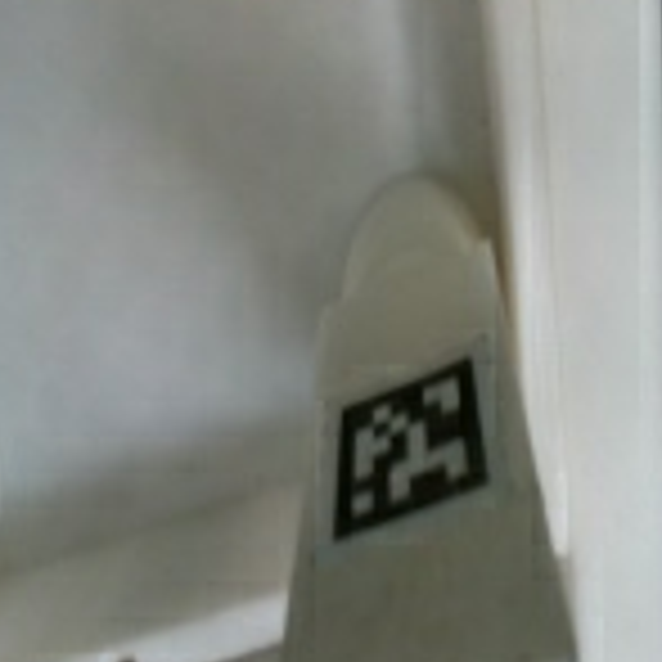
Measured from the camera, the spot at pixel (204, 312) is 6.3 in away.
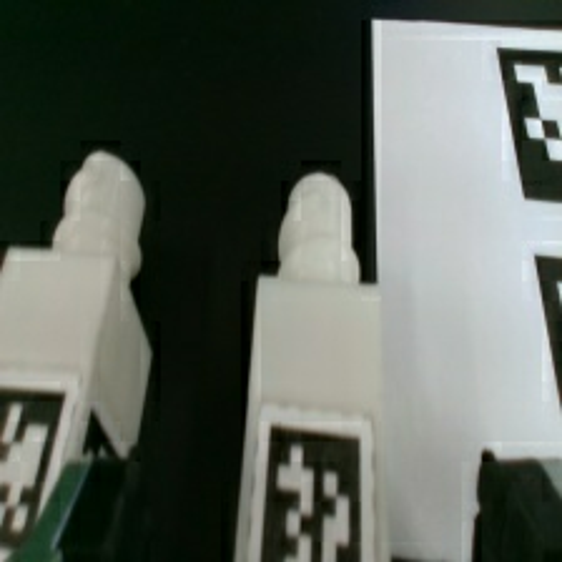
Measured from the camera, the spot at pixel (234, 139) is 6.3 in away.
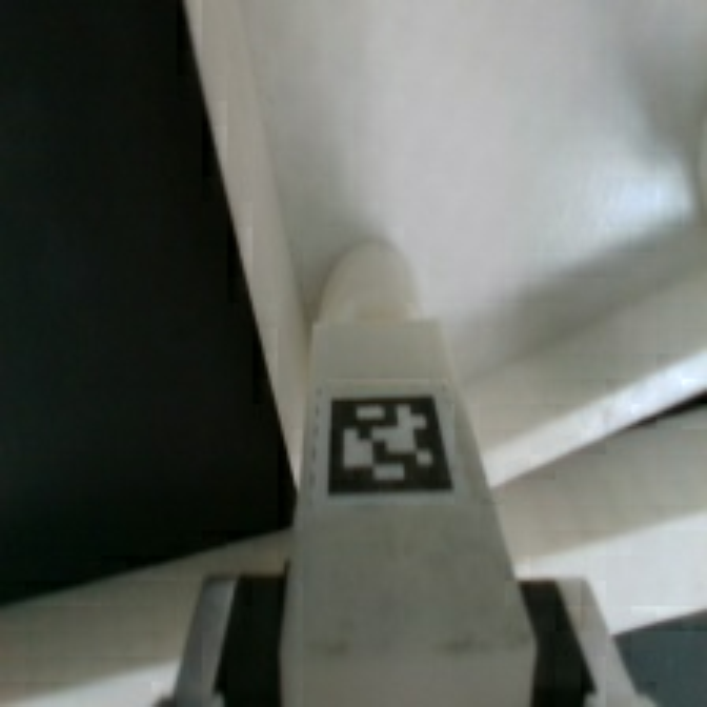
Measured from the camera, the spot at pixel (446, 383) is 3.7 in away.
